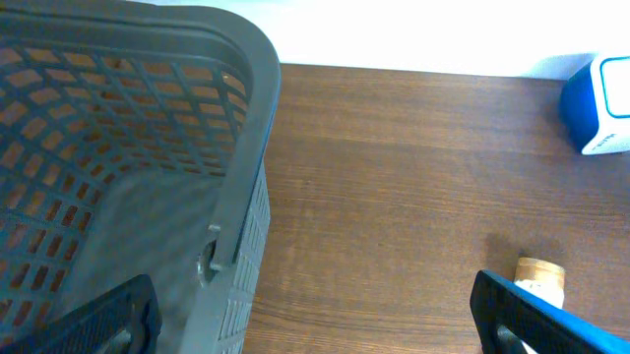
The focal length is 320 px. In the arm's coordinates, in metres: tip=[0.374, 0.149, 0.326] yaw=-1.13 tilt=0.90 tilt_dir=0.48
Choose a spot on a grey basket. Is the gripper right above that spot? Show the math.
Grey basket: pixel (141, 147)
Where the gripper would land: (327, 319)
Error right in the image ≈ -0.238 m
Error up in the image ≈ 0.197 m
Image right, in the arm's axes = (cos(yaw), sin(yaw)) = (cos(-1.13), sin(-1.13)) = (0.427, -0.904)
Image up, in the arm's axes = (-sin(yaw), cos(yaw)) = (0.904, 0.427)
Move = error right · image right + error up · image up = -0.238 · (0.427, -0.904) + 0.197 · (0.904, 0.427) = (0.076, 0.299) m
Goal = tip + move = (0.374, 0.149) + (0.076, 0.299) = (0.450, 0.448) m
Length of the move = √(0.076² + 0.299²) = 0.309 m
Lined up (within 0.02 m)? 0.309 ≥ 0.02, so no
